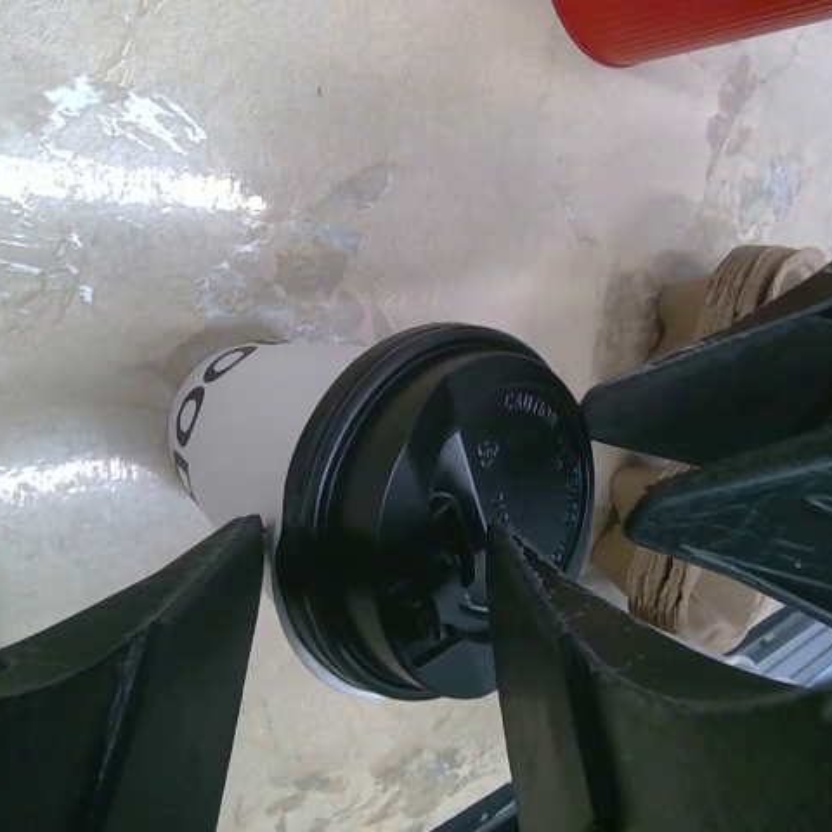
Q: How far must the jaws travel forward to reach the level of the red ribbed cup? Reply in plain English.
A: 23.4 cm in the pointing direction.
Q: Does the extended centerline of the gripper come within 5 cm of the black lid at pixel (451, 432)?
A: Yes.
Q: how far till the fingertips are even with the black lid at pixel (451, 432)
Reply in plain English.
A: Close to 1.2 cm.
